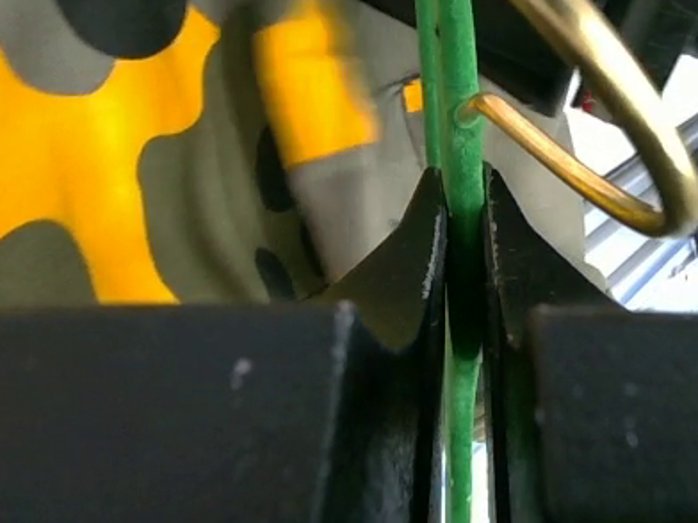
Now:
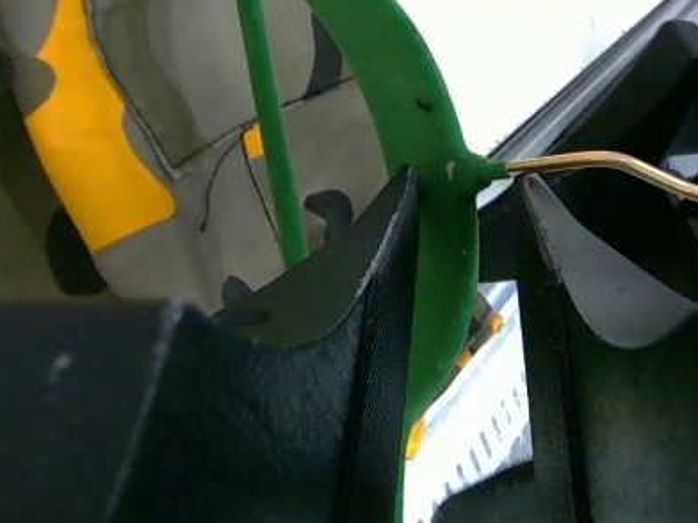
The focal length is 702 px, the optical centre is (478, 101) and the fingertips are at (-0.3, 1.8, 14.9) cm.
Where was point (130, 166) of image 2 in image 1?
[343, 92]
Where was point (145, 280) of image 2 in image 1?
[336, 198]
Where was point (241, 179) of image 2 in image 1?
[400, 127]
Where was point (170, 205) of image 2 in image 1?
[369, 132]
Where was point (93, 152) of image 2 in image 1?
[313, 74]
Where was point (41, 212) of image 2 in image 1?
[255, 122]
